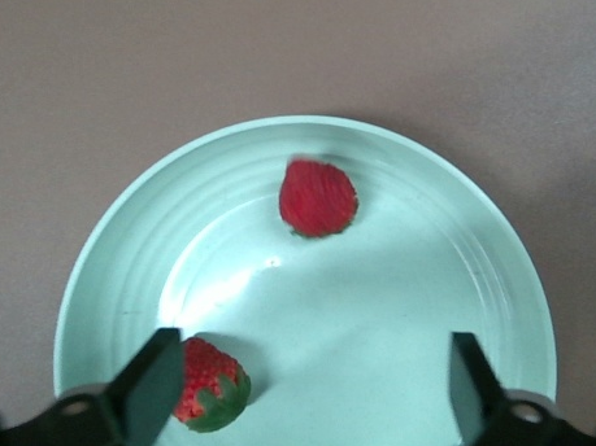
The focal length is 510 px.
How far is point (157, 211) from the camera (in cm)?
21.3
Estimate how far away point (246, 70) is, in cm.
23.1
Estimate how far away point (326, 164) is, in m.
0.21
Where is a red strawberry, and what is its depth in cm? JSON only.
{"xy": [218, 385], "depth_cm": 19.5}
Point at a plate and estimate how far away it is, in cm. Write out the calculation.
Pixel: (336, 323)
Edge pixels: (64, 297), (544, 297)
Span in the image = 544 − 64 = 480 px
True span ≈ 19.0 cm
Distance = focal length × true span ÷ span in the image = 510 × 19.0 ÷ 480 = 20.2 cm
